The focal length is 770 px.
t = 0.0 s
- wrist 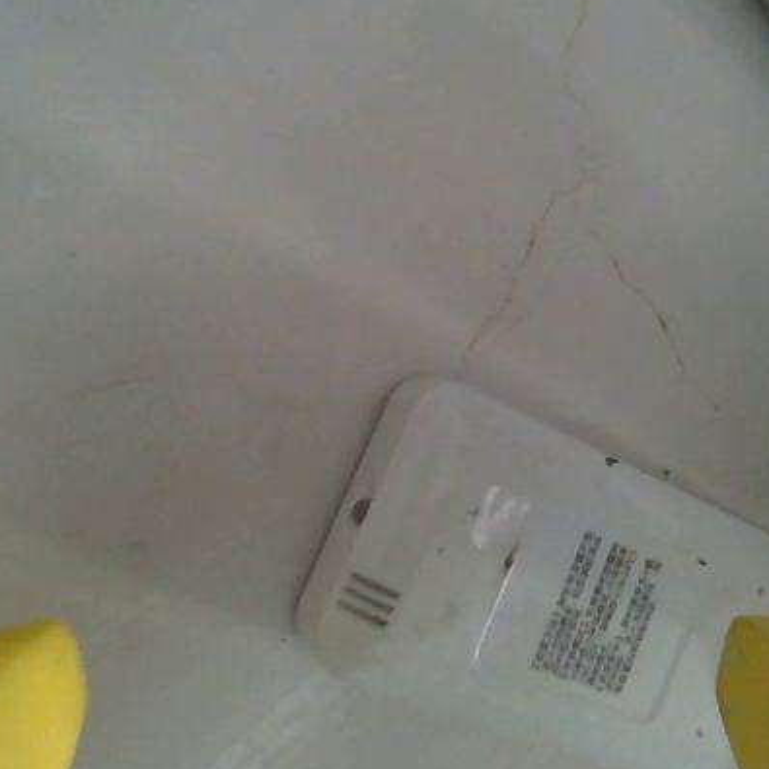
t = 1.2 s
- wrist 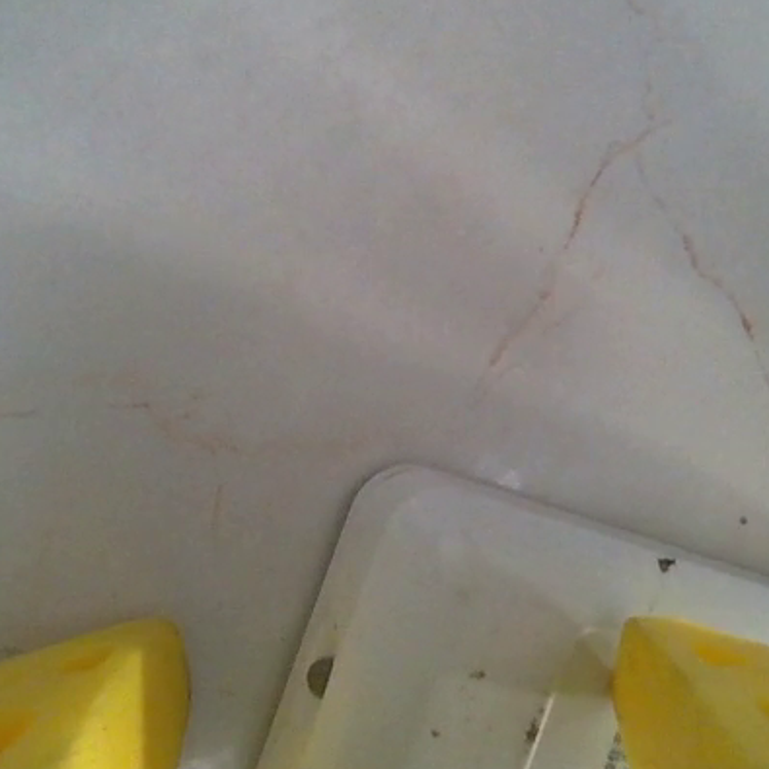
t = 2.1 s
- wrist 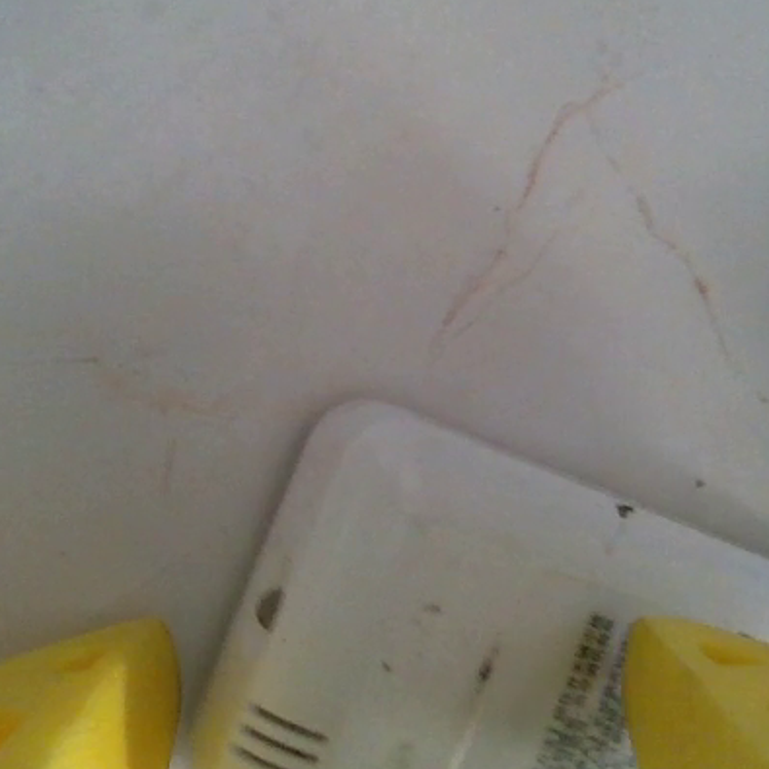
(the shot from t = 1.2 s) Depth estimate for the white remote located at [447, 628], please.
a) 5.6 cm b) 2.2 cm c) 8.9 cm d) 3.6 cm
c

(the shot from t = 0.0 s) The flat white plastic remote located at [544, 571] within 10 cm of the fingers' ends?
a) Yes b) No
a

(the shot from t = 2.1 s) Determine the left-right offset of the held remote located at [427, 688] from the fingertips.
Right 0.3 cm

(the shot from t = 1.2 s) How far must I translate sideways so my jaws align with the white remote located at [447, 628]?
Right 0.5 cm

